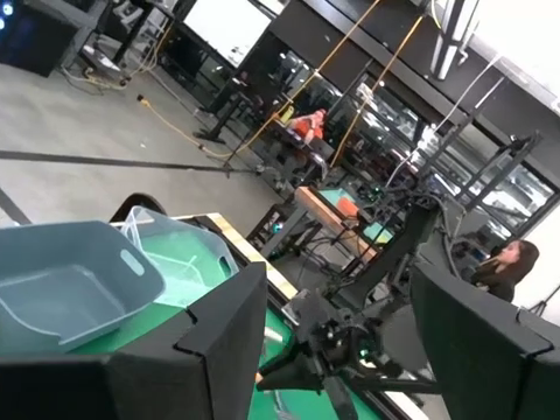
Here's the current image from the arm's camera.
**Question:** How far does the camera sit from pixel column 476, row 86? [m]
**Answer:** 4.438 metres

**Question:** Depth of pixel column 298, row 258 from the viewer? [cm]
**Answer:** 311.8 centimetres

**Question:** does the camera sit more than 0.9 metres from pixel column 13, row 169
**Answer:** Yes

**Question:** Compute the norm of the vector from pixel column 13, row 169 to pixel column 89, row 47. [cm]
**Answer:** 240.8 centimetres

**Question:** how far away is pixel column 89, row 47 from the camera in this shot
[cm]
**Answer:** 389.9 centimetres

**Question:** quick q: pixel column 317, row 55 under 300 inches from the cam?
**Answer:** Yes

